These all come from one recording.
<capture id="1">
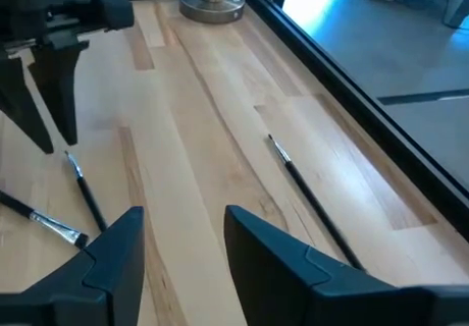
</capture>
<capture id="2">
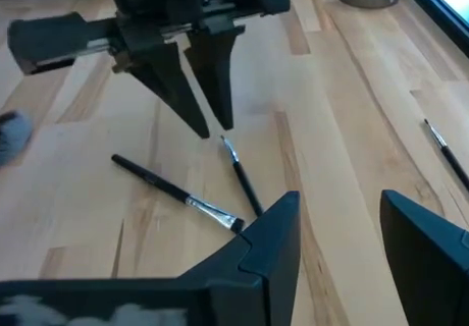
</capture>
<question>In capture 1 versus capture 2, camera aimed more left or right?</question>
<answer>right</answer>
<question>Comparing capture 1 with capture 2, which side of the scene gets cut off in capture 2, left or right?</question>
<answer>right</answer>
